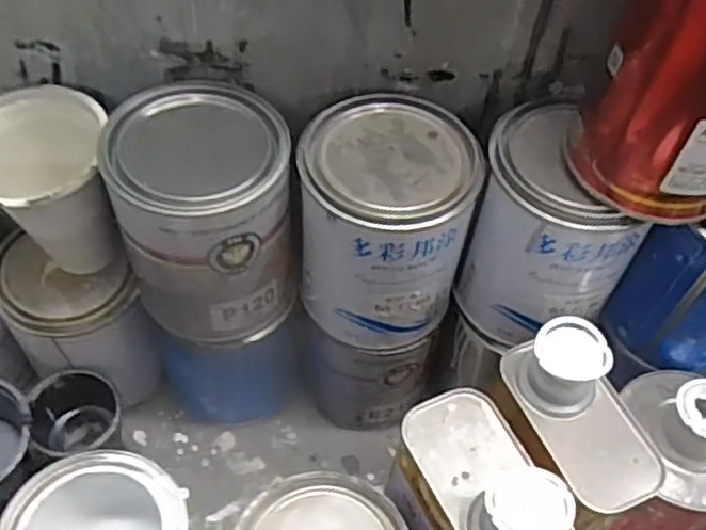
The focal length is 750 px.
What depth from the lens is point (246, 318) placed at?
0.499 metres

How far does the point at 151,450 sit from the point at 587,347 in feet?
1.171

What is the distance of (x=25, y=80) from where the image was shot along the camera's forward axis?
0.499 m

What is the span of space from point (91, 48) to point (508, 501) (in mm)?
367

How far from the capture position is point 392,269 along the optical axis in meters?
0.448

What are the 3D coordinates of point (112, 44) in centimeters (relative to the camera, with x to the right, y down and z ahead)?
(-14.7, -13.3, 47.8)

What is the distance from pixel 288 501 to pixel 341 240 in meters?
0.161

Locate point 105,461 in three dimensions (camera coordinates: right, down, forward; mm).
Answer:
(-156, 124, 460)

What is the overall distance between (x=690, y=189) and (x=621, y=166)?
38 millimetres

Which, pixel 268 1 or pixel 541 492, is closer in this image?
pixel 541 492

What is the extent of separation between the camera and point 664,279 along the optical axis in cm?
47.1

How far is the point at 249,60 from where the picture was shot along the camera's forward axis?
0.483m

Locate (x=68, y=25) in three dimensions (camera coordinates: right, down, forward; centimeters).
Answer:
(-17.1, -14.3, 47.2)

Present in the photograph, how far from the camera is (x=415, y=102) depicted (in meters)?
0.467

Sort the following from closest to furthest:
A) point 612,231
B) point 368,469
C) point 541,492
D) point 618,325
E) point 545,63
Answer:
point 541,492, point 612,231, point 545,63, point 618,325, point 368,469

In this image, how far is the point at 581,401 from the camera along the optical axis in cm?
45.1

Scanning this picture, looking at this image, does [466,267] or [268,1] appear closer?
[268,1]

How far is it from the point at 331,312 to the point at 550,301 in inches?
5.82

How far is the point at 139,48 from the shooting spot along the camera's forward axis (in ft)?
1.573

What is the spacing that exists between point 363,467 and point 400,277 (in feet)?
0.707

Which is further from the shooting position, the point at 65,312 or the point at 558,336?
the point at 65,312

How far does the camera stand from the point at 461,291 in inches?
20.59

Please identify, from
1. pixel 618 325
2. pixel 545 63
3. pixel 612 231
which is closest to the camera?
pixel 612 231
